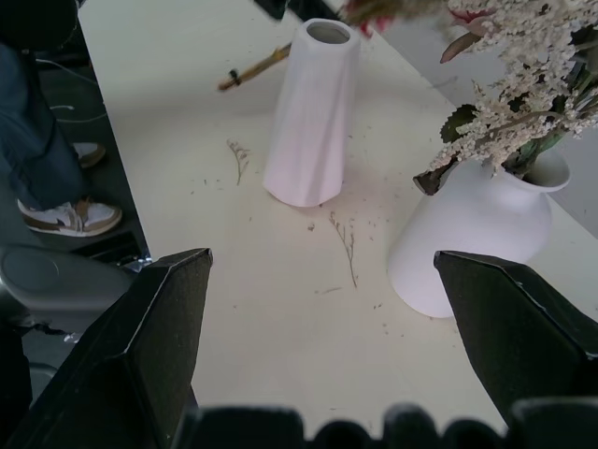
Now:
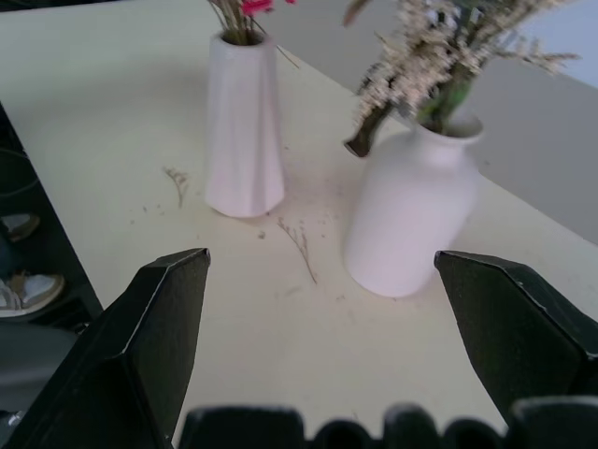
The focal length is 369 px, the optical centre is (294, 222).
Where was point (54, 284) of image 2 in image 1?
[113, 215]
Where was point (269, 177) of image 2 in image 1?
[329, 172]
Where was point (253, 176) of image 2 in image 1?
[313, 169]
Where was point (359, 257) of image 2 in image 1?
[403, 273]
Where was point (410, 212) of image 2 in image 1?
[467, 247]
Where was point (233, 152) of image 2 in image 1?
[297, 145]
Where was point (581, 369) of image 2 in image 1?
on the gripper
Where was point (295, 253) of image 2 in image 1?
[341, 252]
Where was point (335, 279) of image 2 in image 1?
[376, 286]
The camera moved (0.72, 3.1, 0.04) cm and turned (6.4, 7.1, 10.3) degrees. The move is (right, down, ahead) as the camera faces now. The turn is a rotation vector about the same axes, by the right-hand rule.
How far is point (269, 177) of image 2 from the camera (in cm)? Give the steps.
Same point in image 1: (329, 172)
Lens distortion: small
Without the rotation = (329, 172) rotated by (-6.4, -7.1, -10.3) degrees = (278, 212)
Parallax in y = 212 - 177 = 35 px
Pixels from centre = 212 - 222 = -10 px
Depth = (focal length * move down - pixels from centre * move ahead) / parallax = (369 * 3.1 - (-10) * 0.04) / 35 = (1143.9 - (-0.4)) / 35 = 1144.3 / 35 = 32.7 cm
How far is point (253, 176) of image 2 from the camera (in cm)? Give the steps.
Same point in image 1: (313, 169)
Lens distortion: small
Without the rotation = (313, 169) rotated by (-6.4, -7.1, -10.3) degrees = (261, 212)
Parallax in y = 212 - 176 = 36 px
Pixels from centre = 212 - 222 = -10 px
Depth = (focal length * move down - pixels from centre * move ahead) / parallax = (369 * 3.1 - (-10) * 0.04) / 36 = (1143.9 - (-0.4)) / 36 = 1144.3 / 36 = 31.8 cm
